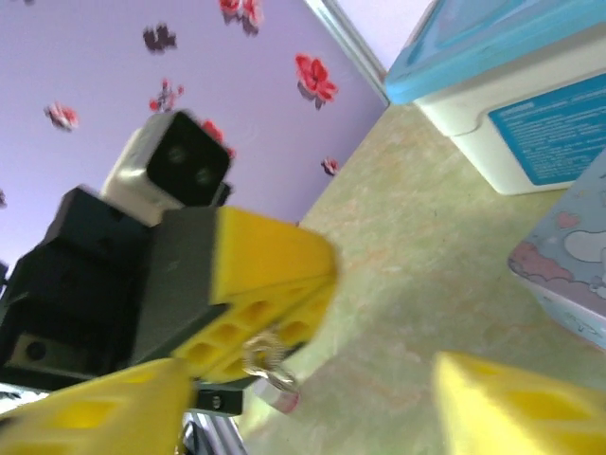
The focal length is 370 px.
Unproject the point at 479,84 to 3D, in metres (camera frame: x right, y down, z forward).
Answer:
(0.136, -0.112, 0.286)

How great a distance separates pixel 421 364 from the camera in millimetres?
338

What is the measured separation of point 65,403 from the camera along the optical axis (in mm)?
71

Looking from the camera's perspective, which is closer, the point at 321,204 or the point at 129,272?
the point at 129,272

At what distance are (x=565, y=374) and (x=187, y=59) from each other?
2.317 feet

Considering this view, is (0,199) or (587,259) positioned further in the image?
(0,199)

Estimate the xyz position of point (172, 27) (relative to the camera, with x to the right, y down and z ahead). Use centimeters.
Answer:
(-23.7, -35.7, 65.3)

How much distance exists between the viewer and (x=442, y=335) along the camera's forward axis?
0.34 meters

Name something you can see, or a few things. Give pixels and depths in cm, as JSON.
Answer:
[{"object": "padlock", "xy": [269, 367], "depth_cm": 13.2}]

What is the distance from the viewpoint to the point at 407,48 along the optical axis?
350 millimetres

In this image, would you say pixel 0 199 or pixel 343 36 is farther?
pixel 343 36

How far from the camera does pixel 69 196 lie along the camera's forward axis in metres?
0.13

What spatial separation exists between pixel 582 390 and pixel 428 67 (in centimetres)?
27.6

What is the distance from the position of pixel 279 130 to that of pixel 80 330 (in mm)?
681

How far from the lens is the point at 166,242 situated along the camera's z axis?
131 millimetres

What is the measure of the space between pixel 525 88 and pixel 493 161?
9.0cm

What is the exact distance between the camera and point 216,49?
69.1 centimetres

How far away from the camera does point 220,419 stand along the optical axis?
0.49 meters
